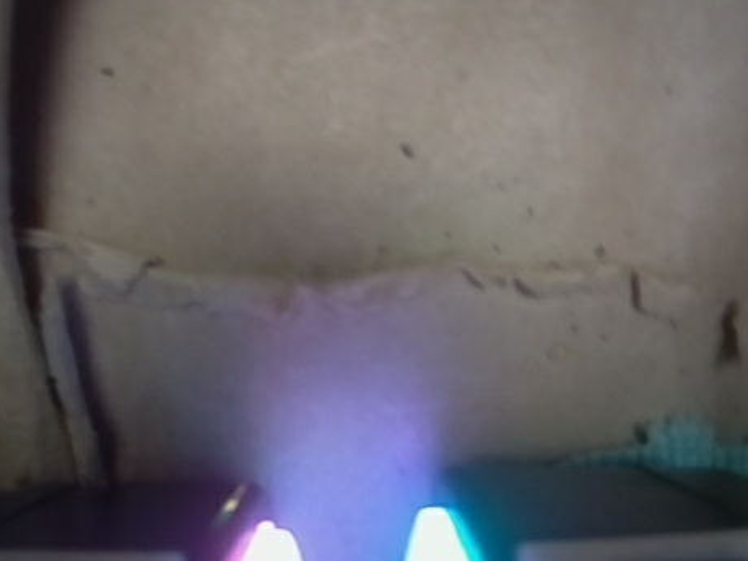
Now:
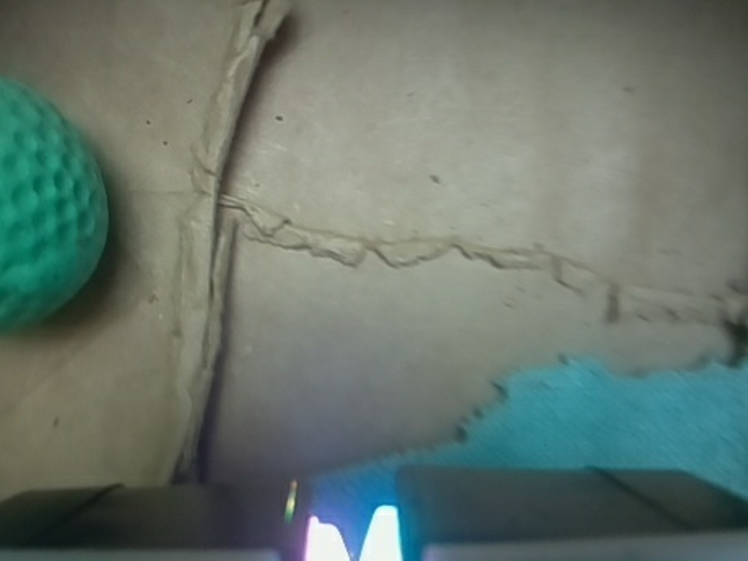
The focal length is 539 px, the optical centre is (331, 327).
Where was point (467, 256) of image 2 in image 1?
[477, 283]
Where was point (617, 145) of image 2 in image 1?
[718, 59]
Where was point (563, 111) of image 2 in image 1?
[623, 4]
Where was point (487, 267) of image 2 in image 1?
[514, 299]
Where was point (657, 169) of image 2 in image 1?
out of view
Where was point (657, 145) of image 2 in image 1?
out of view
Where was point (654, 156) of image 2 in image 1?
out of view
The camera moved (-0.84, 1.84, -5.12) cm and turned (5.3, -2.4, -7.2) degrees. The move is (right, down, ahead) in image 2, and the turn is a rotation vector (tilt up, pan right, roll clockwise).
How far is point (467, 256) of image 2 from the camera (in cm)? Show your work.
Match in image 1: (477, 283)
Lens distortion: small
Corrected for the turn = (477, 283) rotated by (-5.3, 2.4, 7.2) degrees = (503, 353)
Parallax in y = 353 - 256 = 97 px
Pixels from centre = 353 - 327 = 26 px
Depth = (focal length · move down - pixels from centre · move ahead) / parallax = (539 · 1.84 - 26 · (-5.12)) / 97 = (991.76 - (-133.12)) / 97 = 1124.88 / 97 = 11.6 cm
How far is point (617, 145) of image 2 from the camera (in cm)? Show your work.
Match in image 1: (718, 59)
Lens distortion: too large to triangulate
Depth by eye ≈ 11.2 cm
